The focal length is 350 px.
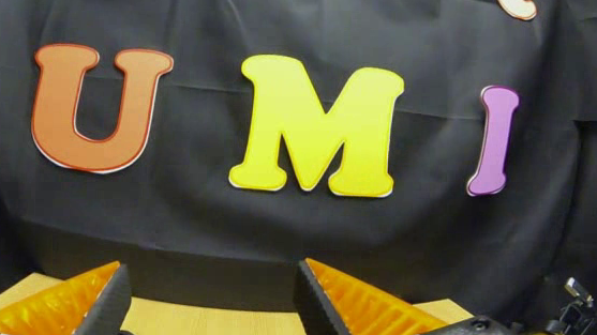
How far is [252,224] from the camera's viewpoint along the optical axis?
623 millimetres

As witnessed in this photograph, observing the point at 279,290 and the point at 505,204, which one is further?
the point at 505,204

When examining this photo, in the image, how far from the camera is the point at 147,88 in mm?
568

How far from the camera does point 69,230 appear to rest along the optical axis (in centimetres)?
54.6

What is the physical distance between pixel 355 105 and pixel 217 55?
0.941ft

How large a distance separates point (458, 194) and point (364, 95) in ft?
1.102

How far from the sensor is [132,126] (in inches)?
22.34

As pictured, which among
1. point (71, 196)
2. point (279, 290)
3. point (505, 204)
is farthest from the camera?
point (505, 204)

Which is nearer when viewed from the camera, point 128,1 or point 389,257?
point 128,1

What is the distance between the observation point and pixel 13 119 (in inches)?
19.85

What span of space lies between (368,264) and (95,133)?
62.2 cm

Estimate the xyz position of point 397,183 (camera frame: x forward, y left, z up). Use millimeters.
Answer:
(684, -203, -40)

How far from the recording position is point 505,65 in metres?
0.706

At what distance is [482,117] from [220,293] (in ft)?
2.335

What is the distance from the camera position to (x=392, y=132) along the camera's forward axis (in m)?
0.674

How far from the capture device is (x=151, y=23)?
56.6 cm

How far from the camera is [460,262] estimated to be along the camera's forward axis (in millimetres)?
762

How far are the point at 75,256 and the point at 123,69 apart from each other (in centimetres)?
44.4

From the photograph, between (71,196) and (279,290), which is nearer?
(71,196)

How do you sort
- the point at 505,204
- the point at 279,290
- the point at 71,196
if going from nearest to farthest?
the point at 71,196 → the point at 279,290 → the point at 505,204

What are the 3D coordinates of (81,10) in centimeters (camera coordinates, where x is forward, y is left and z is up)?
(52.8, 43.4, 36.7)

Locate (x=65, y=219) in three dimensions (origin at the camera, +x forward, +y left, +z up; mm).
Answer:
(544, 437, -131)

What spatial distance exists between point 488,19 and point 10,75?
44.02 inches
